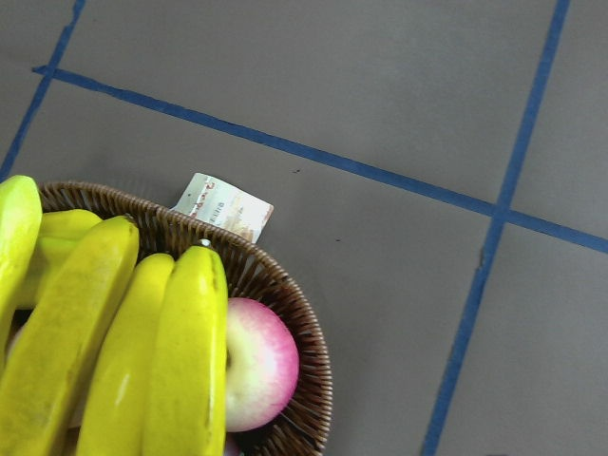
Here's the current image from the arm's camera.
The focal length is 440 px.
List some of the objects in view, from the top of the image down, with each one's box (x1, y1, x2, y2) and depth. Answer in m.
1. white paper tag: [173, 173, 274, 243], 0.351 m
2. yellow banana: [0, 175, 42, 374], 0.274 m
3. brown wicker basket: [39, 180, 332, 456], 0.297 m
4. yellow banana: [40, 209, 102, 240], 0.308 m
5. yellow banana: [0, 217, 139, 456], 0.240 m
6. yellow banana: [12, 236, 77, 310], 0.291 m
7. yellow banana: [142, 246, 227, 456], 0.215 m
8. yellow banana: [76, 253, 175, 456], 0.240 m
9. pink apple: [226, 298, 298, 432], 0.261 m
10. pink apple: [7, 325, 86, 429], 0.249 m

